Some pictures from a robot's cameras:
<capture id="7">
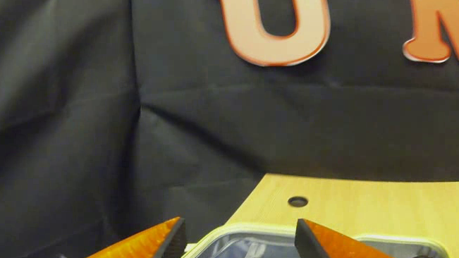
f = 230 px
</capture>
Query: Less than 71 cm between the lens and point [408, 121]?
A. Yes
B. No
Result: A. Yes
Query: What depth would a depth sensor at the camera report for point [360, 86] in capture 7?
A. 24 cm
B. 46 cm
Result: B. 46 cm
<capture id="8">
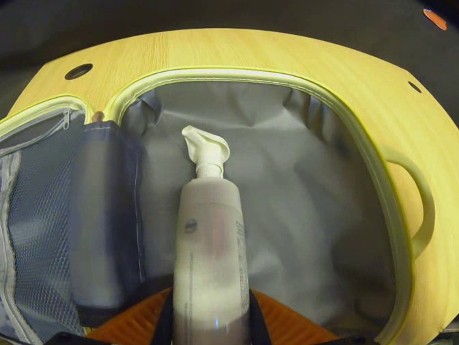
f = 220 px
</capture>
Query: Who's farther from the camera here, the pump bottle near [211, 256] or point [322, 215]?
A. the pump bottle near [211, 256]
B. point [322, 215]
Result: B. point [322, 215]
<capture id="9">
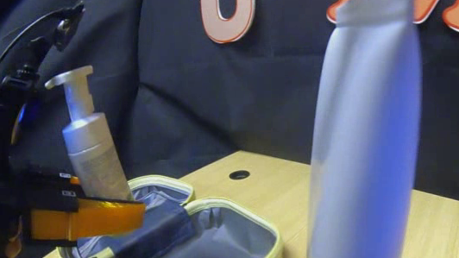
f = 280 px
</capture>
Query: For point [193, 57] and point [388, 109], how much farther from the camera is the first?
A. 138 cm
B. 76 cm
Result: B. 76 cm
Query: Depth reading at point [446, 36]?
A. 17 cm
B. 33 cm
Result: B. 33 cm
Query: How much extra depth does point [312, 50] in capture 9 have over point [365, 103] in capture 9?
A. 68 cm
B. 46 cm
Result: B. 46 cm
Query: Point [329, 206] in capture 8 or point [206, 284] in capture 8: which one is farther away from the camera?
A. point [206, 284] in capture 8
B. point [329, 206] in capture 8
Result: B. point [329, 206] in capture 8
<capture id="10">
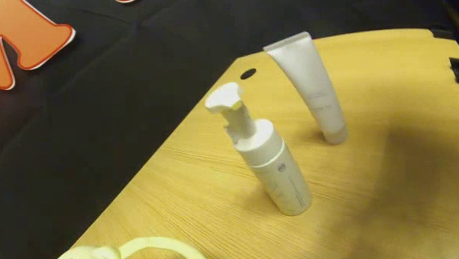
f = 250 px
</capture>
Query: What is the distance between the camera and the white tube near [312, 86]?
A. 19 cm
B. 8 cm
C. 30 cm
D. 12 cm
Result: C. 30 cm
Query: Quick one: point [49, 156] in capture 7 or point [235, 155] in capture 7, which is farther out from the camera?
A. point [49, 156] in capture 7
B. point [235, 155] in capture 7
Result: B. point [235, 155] in capture 7
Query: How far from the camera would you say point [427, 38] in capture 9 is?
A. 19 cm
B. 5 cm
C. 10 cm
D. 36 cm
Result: D. 36 cm
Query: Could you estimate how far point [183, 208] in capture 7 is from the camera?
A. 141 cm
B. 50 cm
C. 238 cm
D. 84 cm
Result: D. 84 cm
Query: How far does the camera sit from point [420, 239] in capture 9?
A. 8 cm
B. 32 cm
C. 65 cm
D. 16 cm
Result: B. 32 cm
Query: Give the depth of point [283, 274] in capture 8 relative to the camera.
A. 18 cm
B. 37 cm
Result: A. 18 cm
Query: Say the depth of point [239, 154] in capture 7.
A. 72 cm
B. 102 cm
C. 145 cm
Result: A. 72 cm
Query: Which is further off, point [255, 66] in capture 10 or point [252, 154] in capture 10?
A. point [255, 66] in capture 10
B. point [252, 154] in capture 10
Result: A. point [255, 66] in capture 10
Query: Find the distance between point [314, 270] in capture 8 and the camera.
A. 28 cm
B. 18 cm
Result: B. 18 cm
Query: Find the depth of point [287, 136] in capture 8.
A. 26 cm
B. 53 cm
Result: A. 26 cm
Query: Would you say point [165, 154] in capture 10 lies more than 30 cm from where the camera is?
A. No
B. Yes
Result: B. Yes
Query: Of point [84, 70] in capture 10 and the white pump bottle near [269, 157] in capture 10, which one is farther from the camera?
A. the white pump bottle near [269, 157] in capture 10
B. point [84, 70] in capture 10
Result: B. point [84, 70] in capture 10
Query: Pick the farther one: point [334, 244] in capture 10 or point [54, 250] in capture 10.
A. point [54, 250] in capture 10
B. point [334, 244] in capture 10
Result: A. point [54, 250] in capture 10
